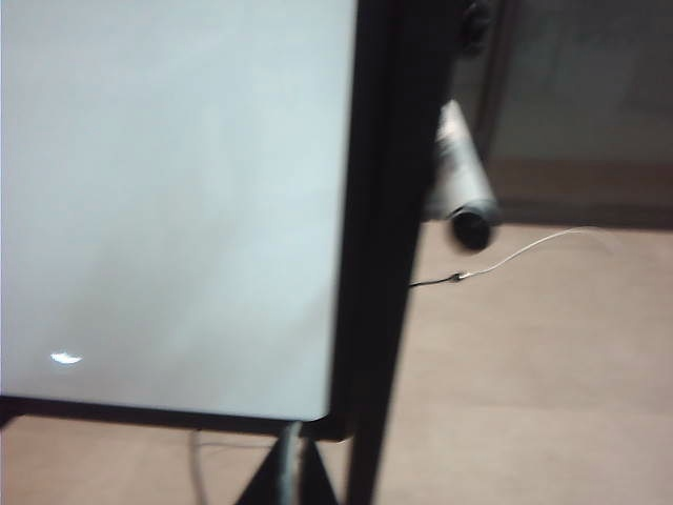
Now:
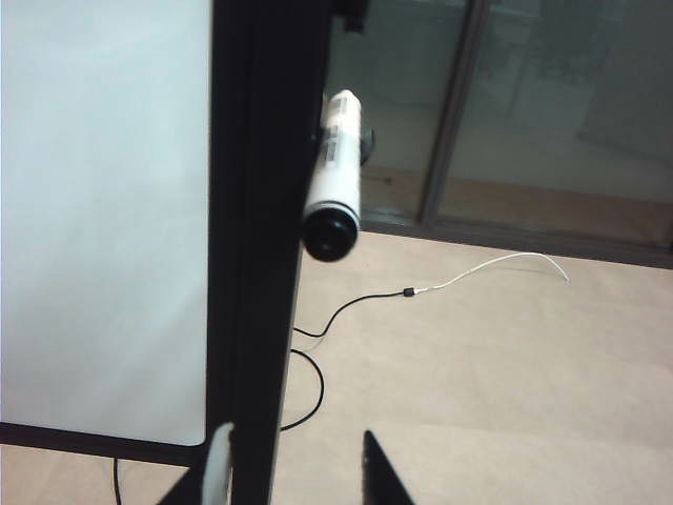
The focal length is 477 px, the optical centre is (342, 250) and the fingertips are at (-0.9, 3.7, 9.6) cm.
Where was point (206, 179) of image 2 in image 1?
[337, 191]
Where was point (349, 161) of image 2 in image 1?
[474, 164]
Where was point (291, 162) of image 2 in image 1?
[416, 170]
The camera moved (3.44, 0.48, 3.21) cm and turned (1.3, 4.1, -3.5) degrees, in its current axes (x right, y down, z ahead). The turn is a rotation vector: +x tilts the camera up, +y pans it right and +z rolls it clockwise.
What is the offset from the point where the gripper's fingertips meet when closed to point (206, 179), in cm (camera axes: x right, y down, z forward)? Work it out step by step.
Same point in image 1: (337, 191)
Lens distortion: small
Corrected for the turn = (337, 191) rotated by (-1.3, -4.1, 3.5) degrees = (306, 201)
Disparity in x = 306 − 206 = 100 px
Pixels from centre = 306 − 342 = -36 px
Depth = (focal length × move right − pixels from centre × move ahead) ÷ disparity = (477 × 3.44 − (-36) × 3.21) ÷ 100 = (1640.88 − (-115.56)) ÷ 100 = 1756.44 ÷ 100 = 17.6 cm
Right of the camera = (x − centre x) × depth ÷ focal length = (206 − 342) × 17.6 ÷ 477 = -5.0 cm
Down from the camera = (y − centre y) × depth ÷ focal length = (179 − 250) × 17.6 ÷ 477 = -2.6 cm
Offset = (right, down, depth) − fingertips = (-5.0, -2.6, 17.6) − (-0.9, 3.7, 9.6) = (-4.1, -6.3, 8.0) cm
If I closed now, would that point be between the fingertips? no
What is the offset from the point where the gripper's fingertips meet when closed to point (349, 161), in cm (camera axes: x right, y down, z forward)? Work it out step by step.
Same point in image 1: (474, 164)
Lens distortion: small
Corrected for the turn = (474, 164) rotated by (-1.3, -4.1, 3.5) degrees = (442, 184)
Disparity in x = 442 − 349 = 93 px
Pixels from centre = 442 − 342 = 100 px
Depth = (focal length × move right − pixels from centre × move ahead) ÷ disparity = (477 × 3.44 − 100 × 3.21) ÷ 93 = (1640.88 − 321) ÷ 93 = 1319.88 ÷ 93 = 14.2 cm
Right of the camera = (x − centre x) × depth ÷ focal length = (349 − 342) × 14.2 ÷ 477 = 0.2 cm
Down from the camera = (y − centre y) × depth ÷ focal length = (161 − 250) × 14.2 ÷ 477 = -2.6 cm
Offset = (right, down, depth) − fingertips = (0.2, -2.6, 14.2) − (-0.9, 3.7, 9.6) = (1.1, -6.3, 4.6) cm
If I closed now, would that point be between the fingertips? no
